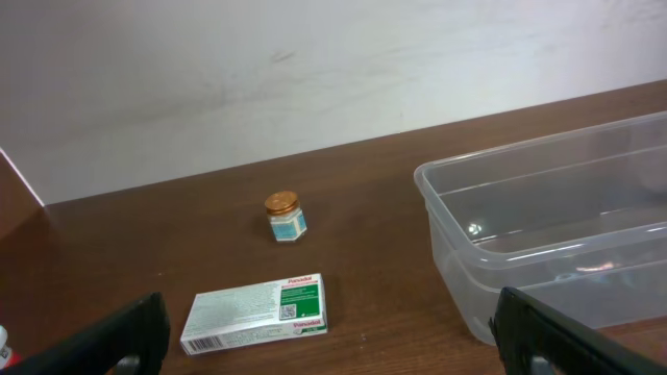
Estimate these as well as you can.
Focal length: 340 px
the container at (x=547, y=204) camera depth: 322 mm
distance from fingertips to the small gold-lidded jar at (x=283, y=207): 300 mm
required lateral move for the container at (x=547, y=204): Right
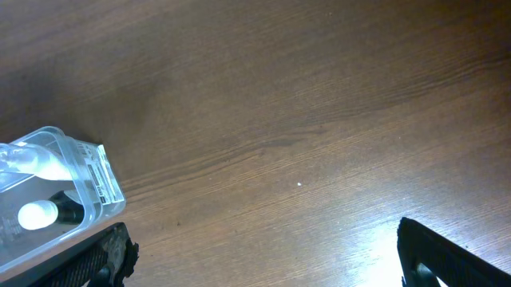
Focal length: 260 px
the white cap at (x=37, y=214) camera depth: 281 mm
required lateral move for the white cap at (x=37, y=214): Left
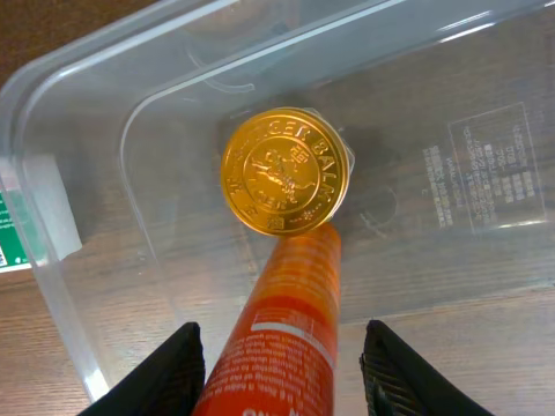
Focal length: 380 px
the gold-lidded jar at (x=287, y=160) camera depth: 117 mm
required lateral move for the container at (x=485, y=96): Right
